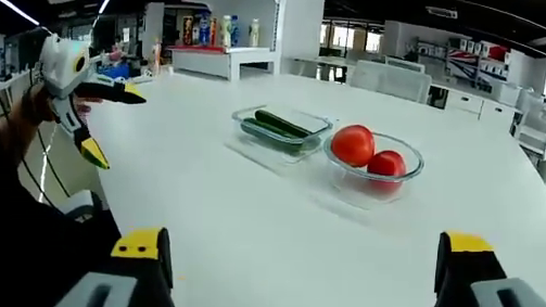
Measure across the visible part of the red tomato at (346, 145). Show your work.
Physical span: about 6.8 cm
Edge pixels: (331, 145), (373, 145)
Span in pixels = 373 - 331 = 42 px
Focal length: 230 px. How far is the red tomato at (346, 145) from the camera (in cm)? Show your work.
Depth = focal length * physical span / span in pixels = 230 * 6.8 / 42 = 37.2 cm
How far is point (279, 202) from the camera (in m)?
0.321
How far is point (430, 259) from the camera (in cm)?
21.9
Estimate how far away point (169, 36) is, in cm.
614.2
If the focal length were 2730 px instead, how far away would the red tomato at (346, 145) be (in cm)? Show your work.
Depth = focal length * physical span / span in pixels = 2730 * 6.8 / 42 = 442.0 cm
